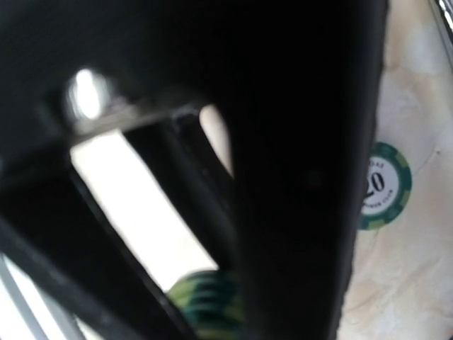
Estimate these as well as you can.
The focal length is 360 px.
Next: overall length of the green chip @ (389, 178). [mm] Around 36 millimetres, longest side.
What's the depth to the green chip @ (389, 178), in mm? Estimated at 154 millimetres.
